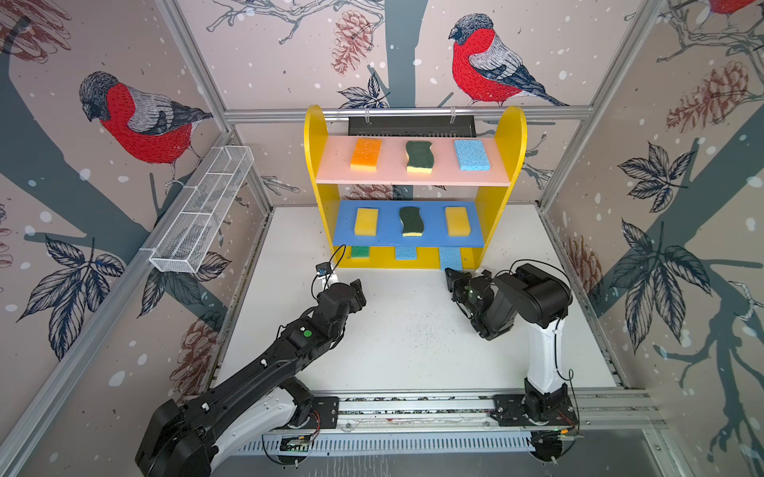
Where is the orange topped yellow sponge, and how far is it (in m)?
(366, 152), 0.768 m
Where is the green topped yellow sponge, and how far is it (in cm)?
(358, 252), 104.0 cm
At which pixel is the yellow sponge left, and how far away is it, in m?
(365, 223), 0.953 m
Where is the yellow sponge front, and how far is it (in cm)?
(458, 225), 95.0 cm
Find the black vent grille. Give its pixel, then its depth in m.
(411, 127), 0.938 m
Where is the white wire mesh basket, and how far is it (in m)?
(187, 242), 0.721 m
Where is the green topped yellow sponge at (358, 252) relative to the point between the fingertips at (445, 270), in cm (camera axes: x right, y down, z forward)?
-30.8, -6.1, 3.7
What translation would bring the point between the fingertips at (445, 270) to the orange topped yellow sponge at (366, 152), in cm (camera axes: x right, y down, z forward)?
-25.5, -34.8, -23.5
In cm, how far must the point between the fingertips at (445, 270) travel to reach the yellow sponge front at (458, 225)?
16.9
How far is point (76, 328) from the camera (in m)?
0.523
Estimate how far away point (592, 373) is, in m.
0.811
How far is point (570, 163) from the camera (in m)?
1.089
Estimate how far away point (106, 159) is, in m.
0.593
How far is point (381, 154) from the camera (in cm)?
78.5
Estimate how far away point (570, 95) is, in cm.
91.5
